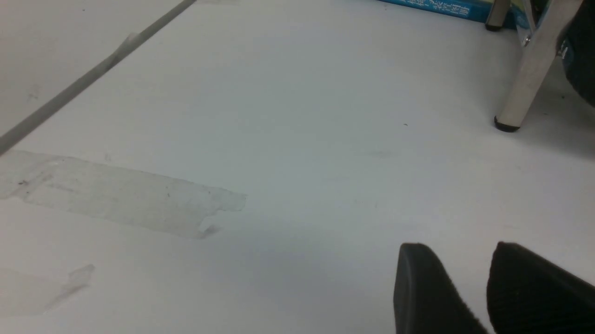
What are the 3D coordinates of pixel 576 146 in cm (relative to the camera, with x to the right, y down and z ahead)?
(24.0, -2.2, 36.6)

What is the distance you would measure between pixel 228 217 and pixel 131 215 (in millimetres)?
63

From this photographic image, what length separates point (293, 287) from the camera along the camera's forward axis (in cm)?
24.5

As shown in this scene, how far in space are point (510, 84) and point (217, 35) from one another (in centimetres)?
31.9

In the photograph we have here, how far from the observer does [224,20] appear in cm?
50.3

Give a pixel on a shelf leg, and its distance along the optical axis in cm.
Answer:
(525, 78), 34.5 cm

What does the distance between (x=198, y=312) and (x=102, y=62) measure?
29.7cm

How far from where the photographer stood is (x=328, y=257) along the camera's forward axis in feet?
0.861

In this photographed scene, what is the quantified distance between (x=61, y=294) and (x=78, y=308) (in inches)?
0.56

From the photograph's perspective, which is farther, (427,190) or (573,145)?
(573,145)

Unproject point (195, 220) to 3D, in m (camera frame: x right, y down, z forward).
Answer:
(-0.068, 0.032, 0.276)

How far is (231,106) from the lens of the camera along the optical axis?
14.69 inches

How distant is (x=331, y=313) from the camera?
0.235 metres

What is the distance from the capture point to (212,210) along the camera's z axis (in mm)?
284

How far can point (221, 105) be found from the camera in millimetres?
373

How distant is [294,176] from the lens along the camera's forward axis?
313 millimetres

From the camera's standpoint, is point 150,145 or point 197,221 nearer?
point 197,221
